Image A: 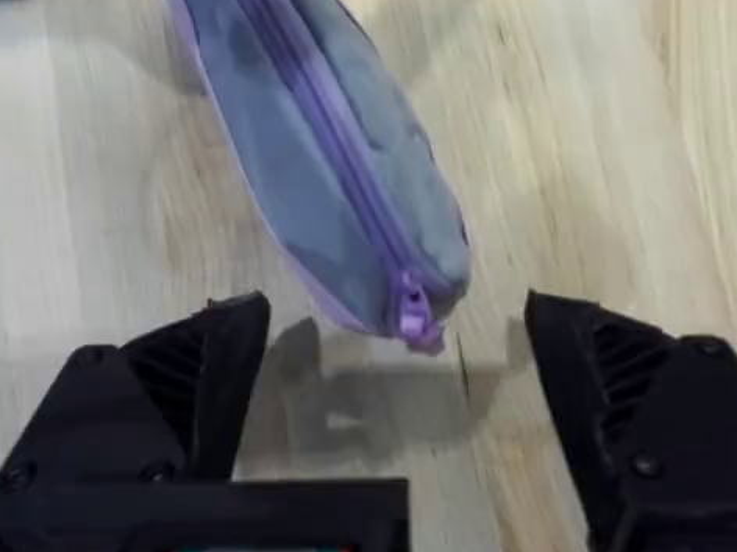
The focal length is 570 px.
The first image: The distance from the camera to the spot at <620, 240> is 29cm.
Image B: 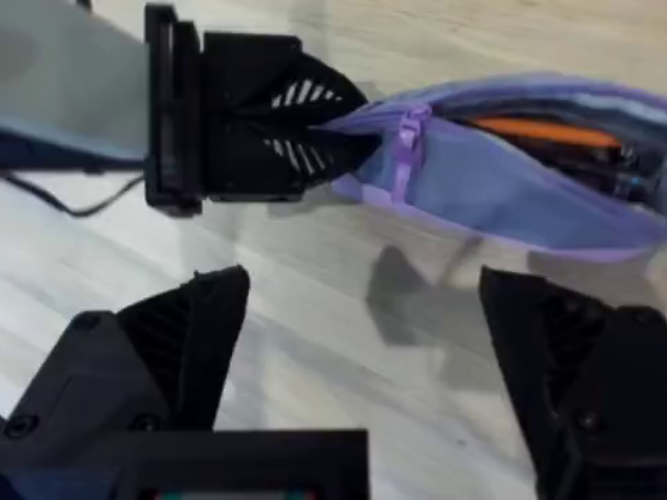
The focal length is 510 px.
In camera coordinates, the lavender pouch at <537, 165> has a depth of 25cm.
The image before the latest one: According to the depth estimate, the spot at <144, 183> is 30cm from the camera.
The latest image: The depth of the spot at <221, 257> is 43cm.
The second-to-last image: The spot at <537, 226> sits 29cm from the camera.
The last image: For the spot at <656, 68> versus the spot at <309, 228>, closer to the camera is the spot at <656, 68>.
